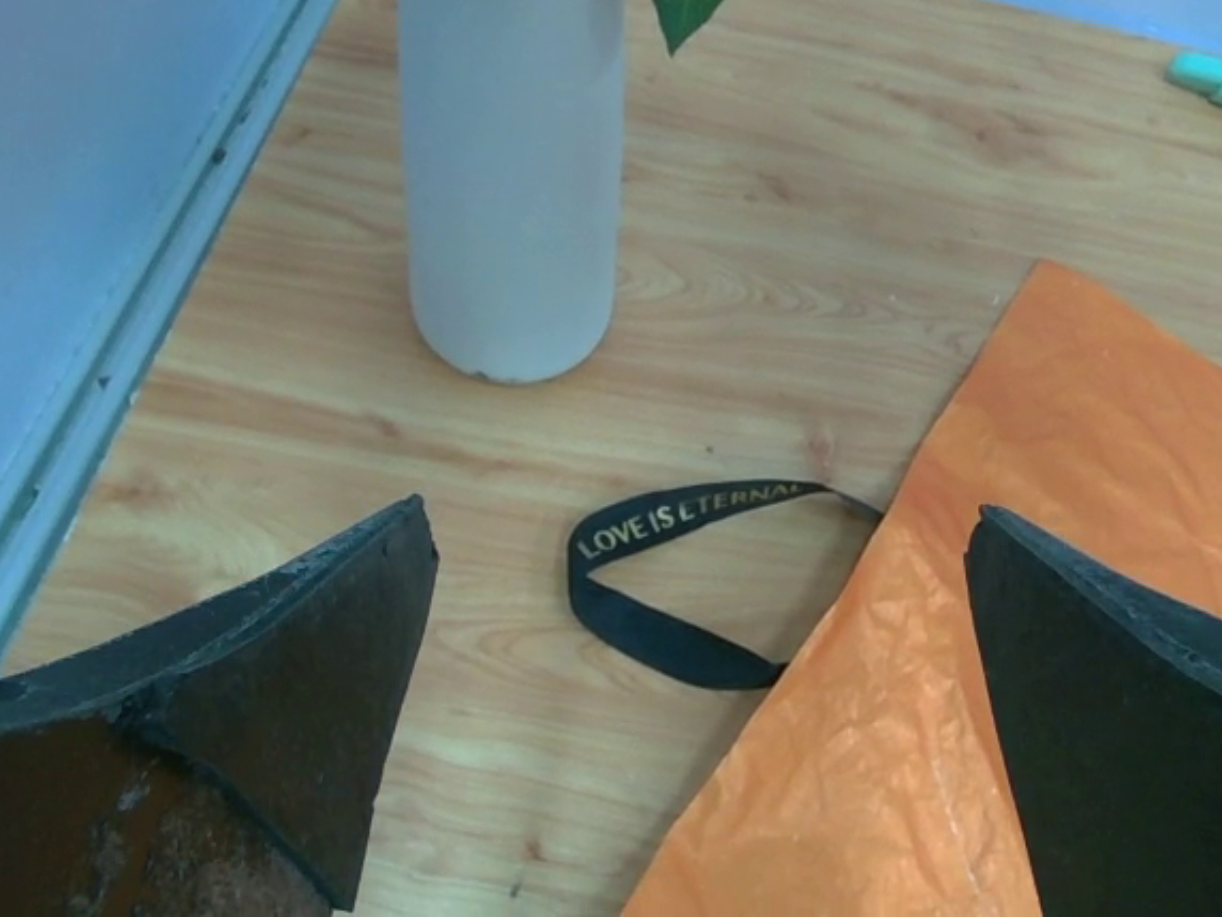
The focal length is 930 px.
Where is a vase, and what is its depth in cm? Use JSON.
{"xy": [513, 63], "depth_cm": 30.6}
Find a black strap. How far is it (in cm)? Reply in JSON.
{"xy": [656, 516], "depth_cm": 42.6}
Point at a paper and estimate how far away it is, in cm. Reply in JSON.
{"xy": [1097, 434], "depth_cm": 50.3}
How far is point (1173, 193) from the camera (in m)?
0.62
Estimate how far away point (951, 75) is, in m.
0.64
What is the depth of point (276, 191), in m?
0.49
